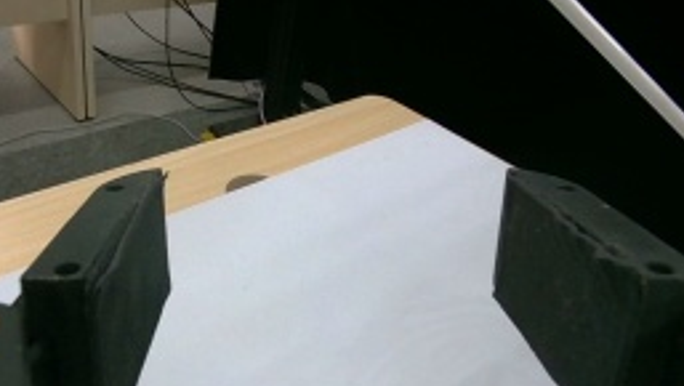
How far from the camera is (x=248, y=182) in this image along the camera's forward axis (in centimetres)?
48.5

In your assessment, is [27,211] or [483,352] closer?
[483,352]

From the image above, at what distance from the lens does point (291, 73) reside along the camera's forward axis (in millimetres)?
1622

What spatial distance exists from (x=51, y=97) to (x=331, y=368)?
180.4 cm

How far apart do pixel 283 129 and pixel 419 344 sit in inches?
11.34

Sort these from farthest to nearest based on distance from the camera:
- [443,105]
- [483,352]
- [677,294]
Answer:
[443,105] > [483,352] > [677,294]

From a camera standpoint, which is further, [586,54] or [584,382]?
[586,54]

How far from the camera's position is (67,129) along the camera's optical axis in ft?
5.454

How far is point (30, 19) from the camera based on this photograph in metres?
1.456

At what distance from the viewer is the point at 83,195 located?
42.6 centimetres

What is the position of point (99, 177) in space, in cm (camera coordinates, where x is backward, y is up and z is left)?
(-45.1, 1.3, 19.7)

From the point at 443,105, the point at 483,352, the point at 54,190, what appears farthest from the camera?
the point at 443,105

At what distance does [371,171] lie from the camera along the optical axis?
1.623ft

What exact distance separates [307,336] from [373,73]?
1273 mm

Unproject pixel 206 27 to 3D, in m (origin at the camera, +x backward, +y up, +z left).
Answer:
(-1.796, 0.530, 0.437)

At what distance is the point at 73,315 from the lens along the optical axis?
2.59 inches

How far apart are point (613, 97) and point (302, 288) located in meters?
0.980

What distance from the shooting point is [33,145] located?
1563 mm

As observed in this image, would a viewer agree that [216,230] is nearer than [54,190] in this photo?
Yes

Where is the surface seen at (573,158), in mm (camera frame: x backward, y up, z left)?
(-1243, 74, -475)

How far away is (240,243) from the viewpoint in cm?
38.9

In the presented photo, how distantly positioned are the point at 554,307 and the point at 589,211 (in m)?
0.015

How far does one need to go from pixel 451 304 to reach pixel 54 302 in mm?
338
